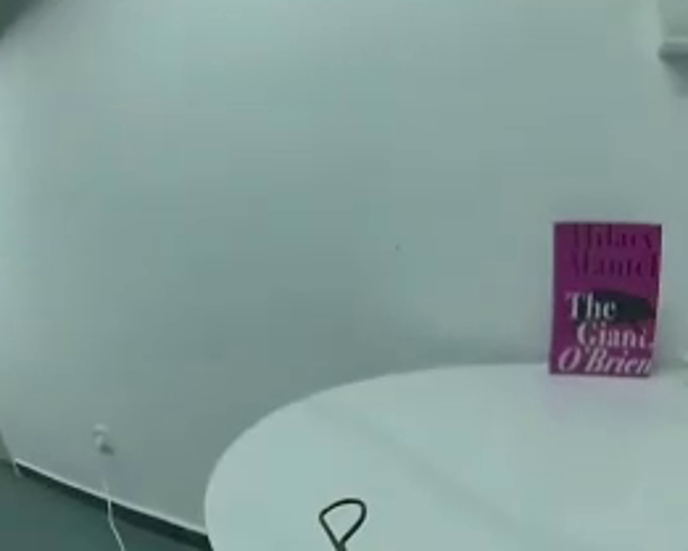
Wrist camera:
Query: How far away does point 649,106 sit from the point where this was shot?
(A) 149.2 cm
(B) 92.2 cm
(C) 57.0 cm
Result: (C)
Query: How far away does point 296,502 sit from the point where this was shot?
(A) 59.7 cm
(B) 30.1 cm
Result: (B)
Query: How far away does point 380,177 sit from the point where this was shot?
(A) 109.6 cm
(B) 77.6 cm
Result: (B)
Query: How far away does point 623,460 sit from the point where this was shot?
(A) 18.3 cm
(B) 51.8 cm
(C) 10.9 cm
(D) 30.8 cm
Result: (D)
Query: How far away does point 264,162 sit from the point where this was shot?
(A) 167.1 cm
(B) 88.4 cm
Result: (B)
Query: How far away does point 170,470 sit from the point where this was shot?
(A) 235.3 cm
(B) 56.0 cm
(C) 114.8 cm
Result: (C)
